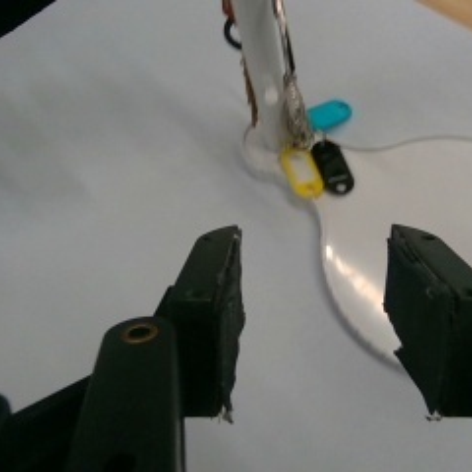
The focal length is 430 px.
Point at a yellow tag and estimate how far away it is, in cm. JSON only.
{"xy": [297, 164], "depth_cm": 31.1}
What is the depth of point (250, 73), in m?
0.26
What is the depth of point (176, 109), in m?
0.37
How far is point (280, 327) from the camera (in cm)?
27.6
